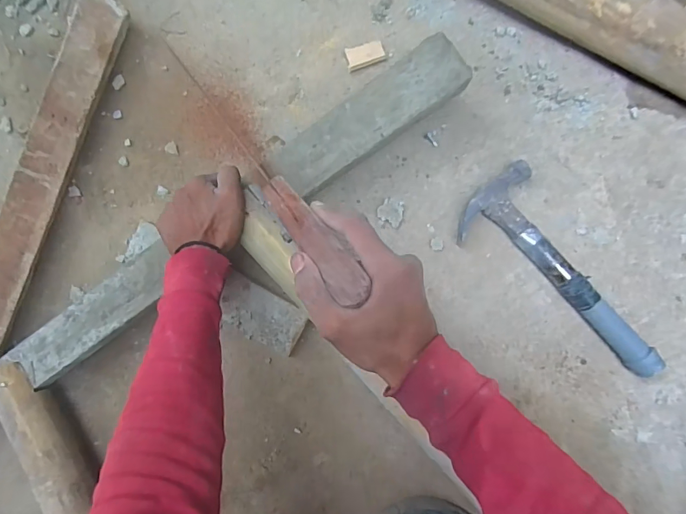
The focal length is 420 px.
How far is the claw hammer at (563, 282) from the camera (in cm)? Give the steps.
Opposite edges: (503, 168), (648, 378)
Real span parallel to the image plane ≈ 29.1 cm
Apparent span = sqrt((648 - 503)^2 + (378 - 168)^2) = 255 px
Depth = focal length * real span / apparent span = 420 * 29.1 / 255 = 47.9 cm
